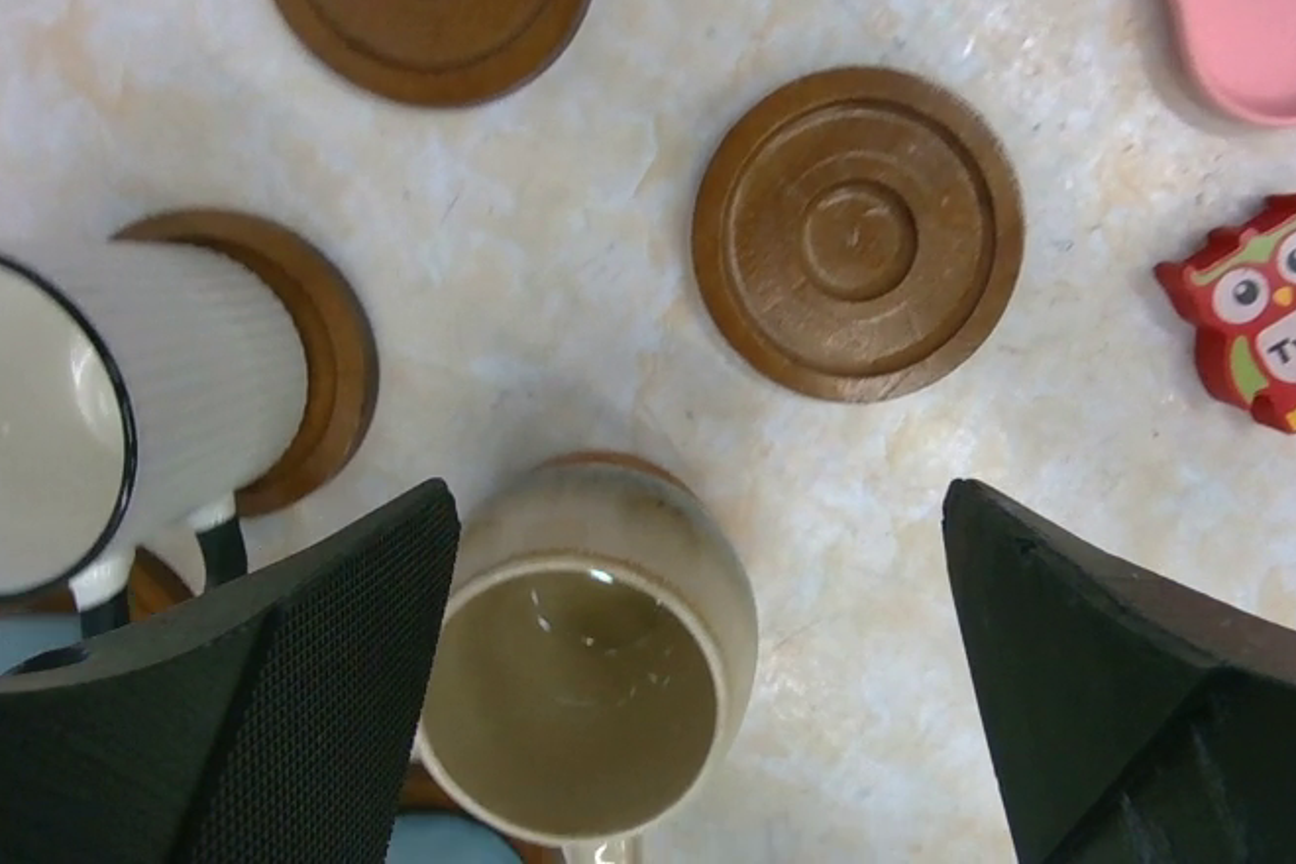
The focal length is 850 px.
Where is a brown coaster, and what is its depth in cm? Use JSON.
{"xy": [855, 224], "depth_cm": 28.2}
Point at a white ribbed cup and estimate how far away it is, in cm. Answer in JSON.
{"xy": [87, 352], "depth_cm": 21.5}
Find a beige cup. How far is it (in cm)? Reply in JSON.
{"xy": [595, 648], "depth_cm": 31.1}
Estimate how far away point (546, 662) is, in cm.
30.8
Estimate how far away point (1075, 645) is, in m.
0.097
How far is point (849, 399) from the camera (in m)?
0.289
